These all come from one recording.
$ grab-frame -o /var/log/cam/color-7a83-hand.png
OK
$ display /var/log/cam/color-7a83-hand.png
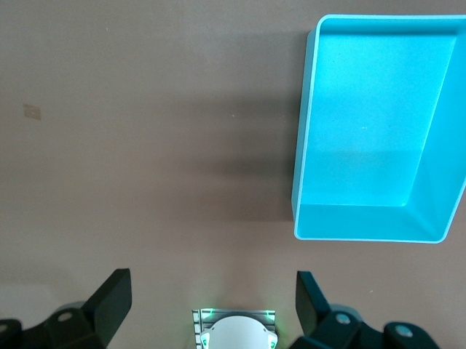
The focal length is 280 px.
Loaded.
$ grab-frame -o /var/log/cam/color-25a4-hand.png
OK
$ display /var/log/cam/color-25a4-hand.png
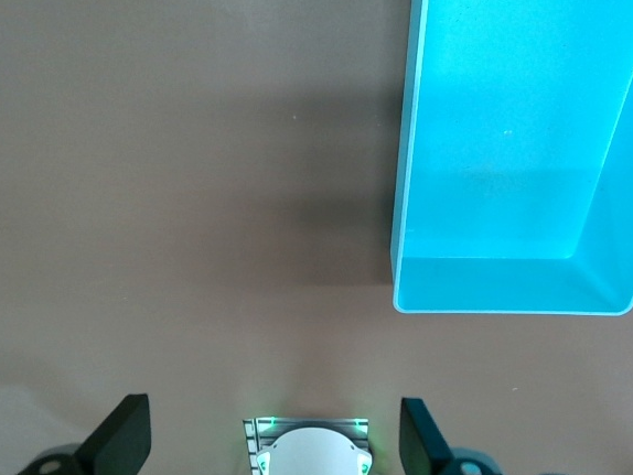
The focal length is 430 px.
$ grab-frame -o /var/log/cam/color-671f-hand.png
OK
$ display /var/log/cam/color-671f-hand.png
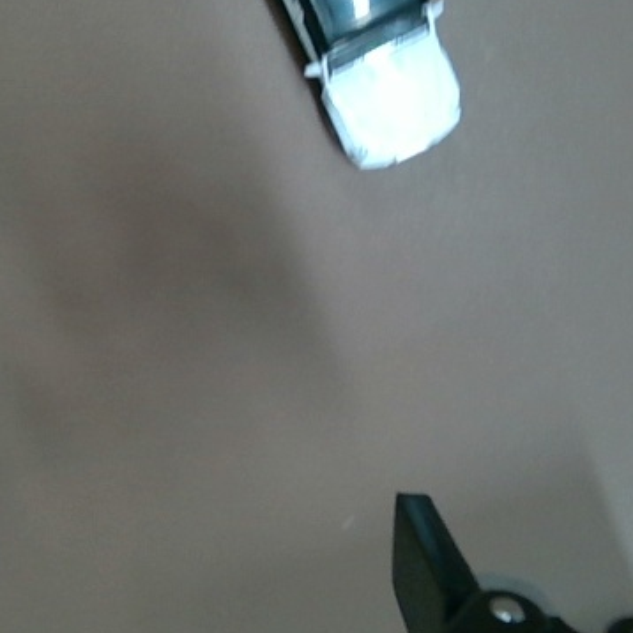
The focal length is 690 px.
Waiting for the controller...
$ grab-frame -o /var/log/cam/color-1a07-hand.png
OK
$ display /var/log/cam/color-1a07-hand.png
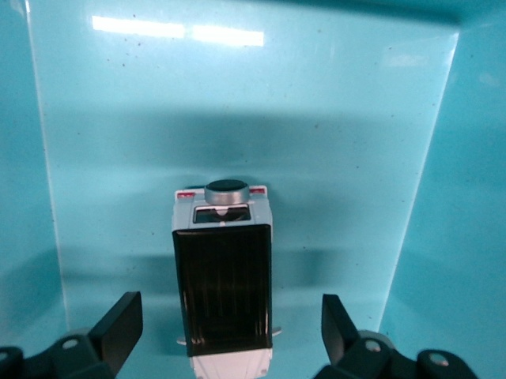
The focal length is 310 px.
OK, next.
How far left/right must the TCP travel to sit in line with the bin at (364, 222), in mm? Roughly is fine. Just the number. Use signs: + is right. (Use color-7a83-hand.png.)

238

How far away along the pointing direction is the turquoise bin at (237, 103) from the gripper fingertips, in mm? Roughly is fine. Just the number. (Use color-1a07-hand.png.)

13

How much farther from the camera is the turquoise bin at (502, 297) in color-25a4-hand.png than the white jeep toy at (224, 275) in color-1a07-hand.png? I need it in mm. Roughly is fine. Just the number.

308

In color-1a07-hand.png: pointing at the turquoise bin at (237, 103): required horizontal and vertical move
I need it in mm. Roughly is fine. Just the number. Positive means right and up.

(2, 106)

